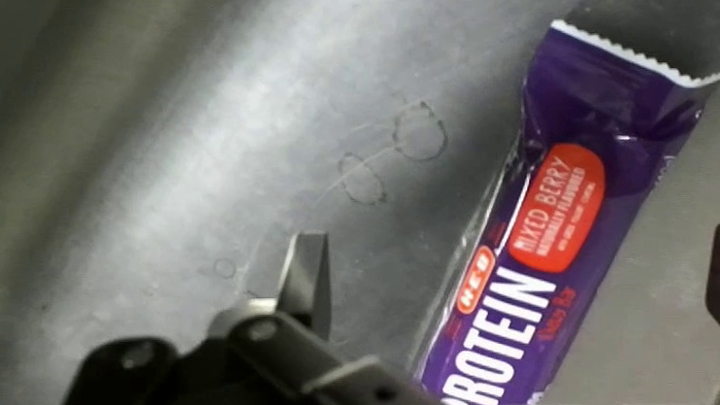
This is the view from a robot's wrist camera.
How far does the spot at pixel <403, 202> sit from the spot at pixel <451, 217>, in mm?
15

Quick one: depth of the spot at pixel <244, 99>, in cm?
20.4

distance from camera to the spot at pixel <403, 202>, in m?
0.213

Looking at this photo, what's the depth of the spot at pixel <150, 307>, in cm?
24.0

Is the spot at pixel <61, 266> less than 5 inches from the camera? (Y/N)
N

